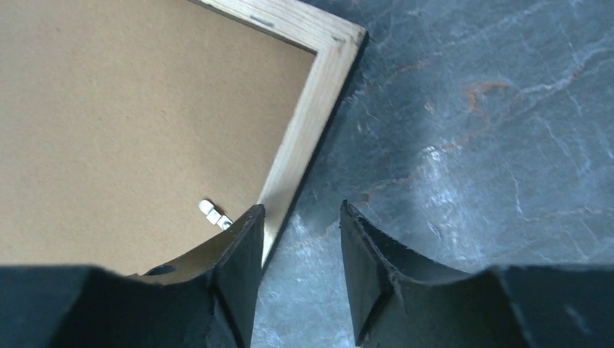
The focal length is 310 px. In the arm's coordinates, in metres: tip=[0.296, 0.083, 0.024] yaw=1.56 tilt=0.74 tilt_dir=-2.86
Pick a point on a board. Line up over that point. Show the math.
Board: pixel (167, 106)
Spot straight below the gripper: (310, 200)
Error right in the image ≈ -0.080 m
Error up in the image ≈ 0.049 m
Image right, in the arm's axes = (cos(yaw), sin(yaw)) = (cos(1.56), sin(1.56)) = (0.011, 1.000)
Image up, in the arm's axes = (-sin(yaw), cos(yaw)) = (-1.000, 0.011)
Move = error right * image right + error up * image up = -0.080 * (0.011, 1.000) + 0.049 * (-1.000, 0.011) = (-0.050, -0.079) m
Target = tip + move = (0.296, 0.083) + (-0.050, -0.079) = (0.246, 0.004) m
Length of the move = sqrt((-0.050)^2 + (-0.079)^2) = 0.093 m
Lined up already (within 0.02 m)? 0.093 >= 0.02, so no
